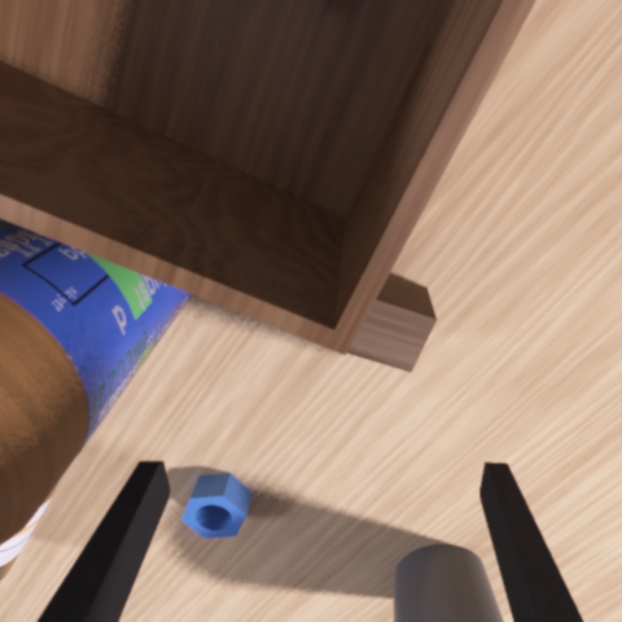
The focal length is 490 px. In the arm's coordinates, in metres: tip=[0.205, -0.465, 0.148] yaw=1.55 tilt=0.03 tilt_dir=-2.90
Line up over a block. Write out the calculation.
Block: at (395, 325)
Spot straight below the gripper: (333, 376)
Error right in the image ~ 0.022 m
Error up in the image ~ 0.038 m
Image right, in the arm's axes = (cos(yaw), sin(yaw)) = (cos(1.55), sin(1.55)) = (0.021, 1.000)
Image up, in the arm's axes = (-sin(yaw), cos(yaw)) = (-1.000, 0.021)
Move = error right * image right + error up * image up = 0.022 * (0.021, 1.000) + 0.038 * (-1.000, 0.021) = (-0.038, 0.023) m
New position = tip + move = (0.205, -0.465) + (-0.038, 0.023) = (0.167, -0.442) m
Length of the move = sqrt((-0.038)**2 + 0.023**2) = 0.044 m
Already lined up (within 0.02 m)? 0.044 >= 0.02, so no
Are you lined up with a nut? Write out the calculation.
Nut: at (215, 516)
Spot straight below the gripper: (333, 376)
Error right in the image ~ -0.054 m
Error up in the image ~ -0.075 m
Image right, in the arm's axes = (cos(yaw), sin(yaw)) = (cos(1.55), sin(1.55)) = (0.021, 1.000)
Image up, in the arm's axes = (-sin(yaw), cos(yaw)) = (-1.000, 0.021)
Move = error right * image right + error up * image up = -0.054 * (0.021, 1.000) + (-0.075) * (-1.000, 0.021) = (0.074, -0.056) m
New position = tip + move = (0.205, -0.465) + (0.074, -0.056) = (0.279, -0.521) m
Length of the move = sqrt(0.074**2 + (-0.056)**2) = 0.093 m
Lined up (within 0.02 m)? 0.093 >= 0.02, so no
